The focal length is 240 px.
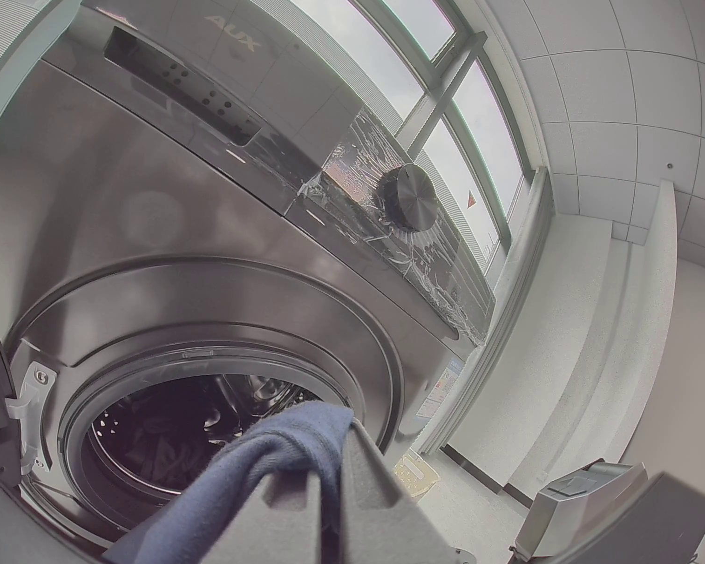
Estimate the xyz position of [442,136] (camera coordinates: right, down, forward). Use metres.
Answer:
(0.570, -0.895, 1.337)

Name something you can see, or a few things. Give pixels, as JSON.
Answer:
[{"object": "cloth", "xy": [251, 473]}]

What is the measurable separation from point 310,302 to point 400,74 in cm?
150.2

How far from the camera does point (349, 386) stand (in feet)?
0.80

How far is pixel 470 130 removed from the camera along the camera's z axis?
1408mm

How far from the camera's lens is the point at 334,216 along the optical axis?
0.17 metres

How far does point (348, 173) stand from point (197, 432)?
509 mm

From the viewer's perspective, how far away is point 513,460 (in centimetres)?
158.3

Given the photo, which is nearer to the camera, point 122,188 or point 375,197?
point 122,188

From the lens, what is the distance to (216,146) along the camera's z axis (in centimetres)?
12.0

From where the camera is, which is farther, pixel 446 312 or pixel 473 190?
pixel 473 190

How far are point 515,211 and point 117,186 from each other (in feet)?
8.89

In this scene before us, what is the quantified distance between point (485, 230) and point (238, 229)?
2185mm

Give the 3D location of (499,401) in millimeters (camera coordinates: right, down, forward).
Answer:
(1372, 1075, 1906)

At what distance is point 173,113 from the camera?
0.327ft

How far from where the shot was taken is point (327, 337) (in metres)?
0.21

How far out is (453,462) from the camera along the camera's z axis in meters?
1.85

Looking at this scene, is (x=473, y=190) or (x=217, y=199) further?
(x=473, y=190)
